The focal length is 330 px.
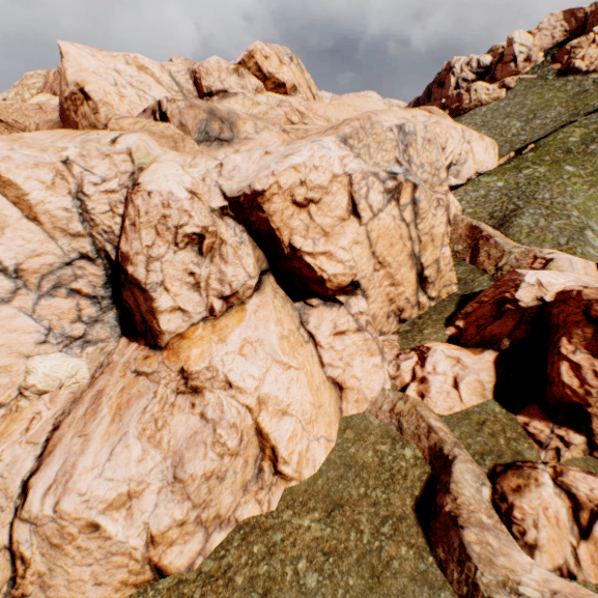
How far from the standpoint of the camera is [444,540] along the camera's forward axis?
1372 centimetres

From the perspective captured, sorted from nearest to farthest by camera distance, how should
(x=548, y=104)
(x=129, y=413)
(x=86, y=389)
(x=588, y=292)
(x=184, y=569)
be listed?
(x=184, y=569)
(x=129, y=413)
(x=588, y=292)
(x=86, y=389)
(x=548, y=104)

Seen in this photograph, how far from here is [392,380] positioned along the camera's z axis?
22.4 m

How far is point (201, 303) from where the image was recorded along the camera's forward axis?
2036 cm

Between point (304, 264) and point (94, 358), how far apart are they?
15.9 m

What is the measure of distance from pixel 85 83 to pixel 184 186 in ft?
56.2

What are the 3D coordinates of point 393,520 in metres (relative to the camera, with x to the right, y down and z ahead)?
(4.27, 10.04, 15.15)

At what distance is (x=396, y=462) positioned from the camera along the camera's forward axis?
1760 cm

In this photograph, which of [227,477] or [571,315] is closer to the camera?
[227,477]

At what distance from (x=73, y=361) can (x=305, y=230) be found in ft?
57.2

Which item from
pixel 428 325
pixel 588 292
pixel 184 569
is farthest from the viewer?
pixel 428 325

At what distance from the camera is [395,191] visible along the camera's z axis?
73.6 ft

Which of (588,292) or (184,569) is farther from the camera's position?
(588,292)

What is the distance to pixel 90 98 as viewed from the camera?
27.0m

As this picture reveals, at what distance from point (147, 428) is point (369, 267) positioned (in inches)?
636

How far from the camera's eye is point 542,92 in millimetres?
64667

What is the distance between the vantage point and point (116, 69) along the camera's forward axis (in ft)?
108

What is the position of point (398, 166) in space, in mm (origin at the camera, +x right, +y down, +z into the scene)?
(6860, -9163, 22854)

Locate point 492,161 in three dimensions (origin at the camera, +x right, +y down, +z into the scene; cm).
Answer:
(2715, -1934, 4652)

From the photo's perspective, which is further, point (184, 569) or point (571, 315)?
point (571, 315)

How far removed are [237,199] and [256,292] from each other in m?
5.90

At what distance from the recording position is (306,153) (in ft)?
66.7

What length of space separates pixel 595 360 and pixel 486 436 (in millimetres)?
6743
